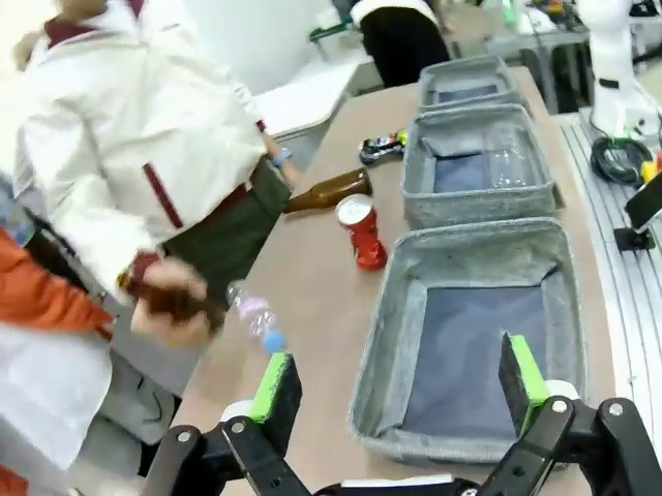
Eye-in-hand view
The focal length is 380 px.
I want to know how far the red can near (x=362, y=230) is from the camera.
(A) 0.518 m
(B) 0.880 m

(A) 0.518 m

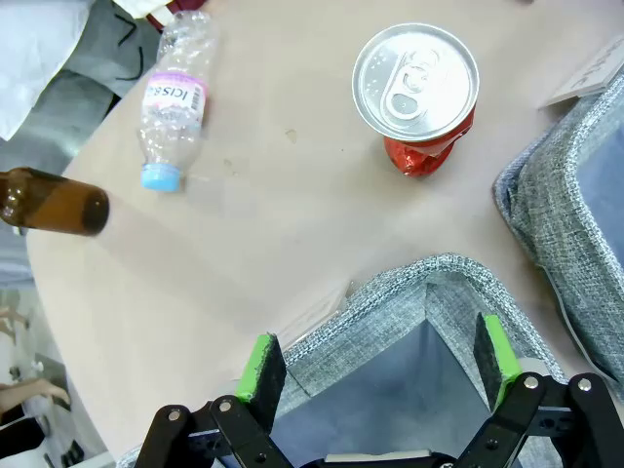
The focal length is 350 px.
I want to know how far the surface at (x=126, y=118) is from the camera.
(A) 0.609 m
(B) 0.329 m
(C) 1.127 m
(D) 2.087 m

(B) 0.329 m

